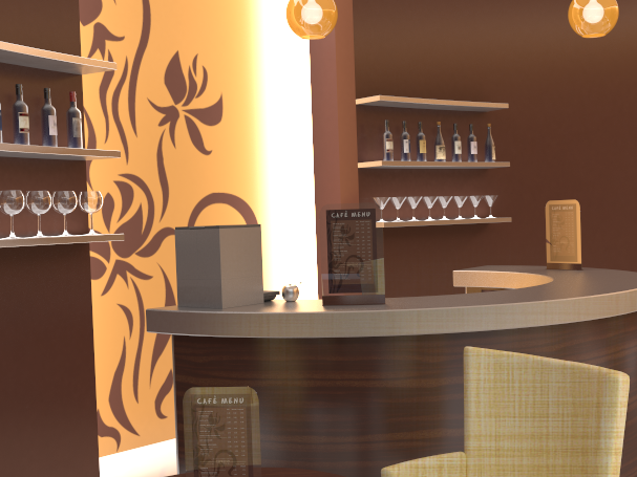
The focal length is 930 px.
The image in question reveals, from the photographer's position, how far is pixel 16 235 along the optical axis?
4.55 meters

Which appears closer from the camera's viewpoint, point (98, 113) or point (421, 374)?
point (421, 374)

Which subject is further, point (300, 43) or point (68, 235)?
point (300, 43)

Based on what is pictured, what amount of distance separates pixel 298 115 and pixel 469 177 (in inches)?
55.3

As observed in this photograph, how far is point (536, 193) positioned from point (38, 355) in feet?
14.2

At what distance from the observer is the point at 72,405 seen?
4836 mm

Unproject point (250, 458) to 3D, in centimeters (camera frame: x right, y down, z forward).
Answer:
(-18, 59, 251)

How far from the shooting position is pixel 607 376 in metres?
2.45

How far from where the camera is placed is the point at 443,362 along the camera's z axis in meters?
3.60

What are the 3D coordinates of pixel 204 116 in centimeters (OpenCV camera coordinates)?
(-79, -84, 652)

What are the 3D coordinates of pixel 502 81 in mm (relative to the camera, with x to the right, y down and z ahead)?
(1454, -1245, 7316)

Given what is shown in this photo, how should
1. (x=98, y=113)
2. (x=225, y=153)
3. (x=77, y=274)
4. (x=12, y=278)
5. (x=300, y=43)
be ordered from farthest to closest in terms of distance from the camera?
(x=300, y=43) → (x=225, y=153) → (x=98, y=113) → (x=77, y=274) → (x=12, y=278)

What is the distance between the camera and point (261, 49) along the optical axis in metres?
6.93

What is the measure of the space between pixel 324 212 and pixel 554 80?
4.36 meters

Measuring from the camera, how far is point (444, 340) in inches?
142

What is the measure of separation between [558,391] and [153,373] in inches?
150

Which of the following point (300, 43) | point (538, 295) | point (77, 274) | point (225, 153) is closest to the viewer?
point (538, 295)

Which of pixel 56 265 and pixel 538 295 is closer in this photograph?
pixel 538 295

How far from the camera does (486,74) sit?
724 centimetres

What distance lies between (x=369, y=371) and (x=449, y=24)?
4.15 m

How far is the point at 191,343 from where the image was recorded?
3.86 m

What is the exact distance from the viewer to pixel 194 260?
392cm

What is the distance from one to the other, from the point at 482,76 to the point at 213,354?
165 inches
